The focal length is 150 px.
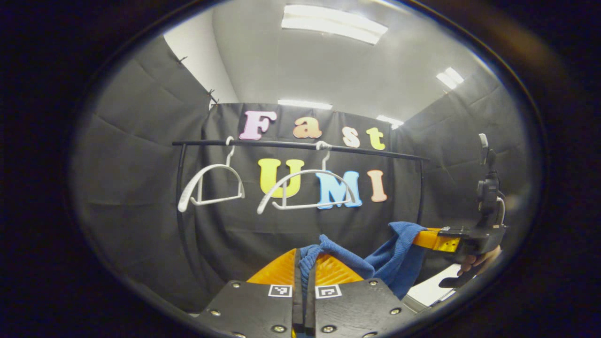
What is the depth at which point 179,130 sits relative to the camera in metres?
0.791

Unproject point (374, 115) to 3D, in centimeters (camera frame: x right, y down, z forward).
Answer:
(159.3, -135.3, 274.7)

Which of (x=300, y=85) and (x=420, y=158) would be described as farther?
(x=300, y=85)

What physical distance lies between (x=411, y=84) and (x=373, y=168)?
2028mm

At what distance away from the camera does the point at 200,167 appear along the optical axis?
1014 mm

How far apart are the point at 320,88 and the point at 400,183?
2352 millimetres

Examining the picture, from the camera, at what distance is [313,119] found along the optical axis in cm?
131.2

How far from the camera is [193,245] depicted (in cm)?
75.3

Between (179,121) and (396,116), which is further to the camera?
(396,116)

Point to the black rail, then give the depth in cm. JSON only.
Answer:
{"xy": [300, 145], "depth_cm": 43.6}

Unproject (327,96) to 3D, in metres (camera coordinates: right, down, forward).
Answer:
(0.533, -1.648, 2.578)

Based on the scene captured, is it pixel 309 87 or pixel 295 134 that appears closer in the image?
pixel 295 134

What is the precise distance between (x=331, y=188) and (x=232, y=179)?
0.708m

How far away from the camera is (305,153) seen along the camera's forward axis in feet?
3.693

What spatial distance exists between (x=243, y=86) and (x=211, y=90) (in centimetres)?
173.4

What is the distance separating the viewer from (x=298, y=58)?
67.68 inches

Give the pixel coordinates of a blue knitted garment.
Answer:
(385, 263)

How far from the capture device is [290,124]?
4.175ft

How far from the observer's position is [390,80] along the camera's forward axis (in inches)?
65.05
